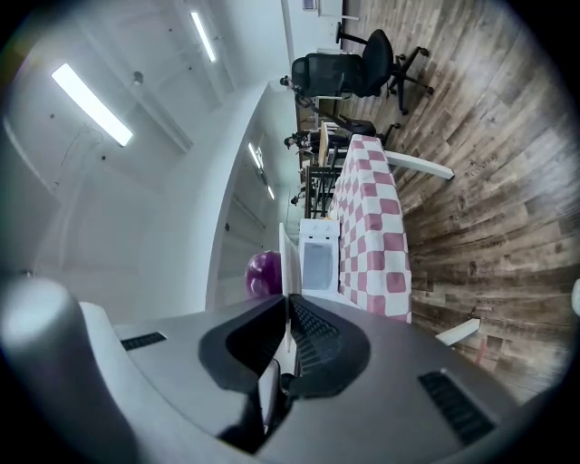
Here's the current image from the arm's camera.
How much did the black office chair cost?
The photo can't tell.
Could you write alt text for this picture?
A sideways fisheye view past a gripper into a workspace with a checkered tablecloth and a wood-look floor.
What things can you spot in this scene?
I can see a gripper, a table with a checkered cloth, a shiny purple object, a white bin, office chairs, ceiling lights and a wood-look floor.
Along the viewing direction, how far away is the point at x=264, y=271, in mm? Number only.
113
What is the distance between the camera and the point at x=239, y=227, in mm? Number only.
4146
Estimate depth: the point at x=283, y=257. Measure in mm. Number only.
107
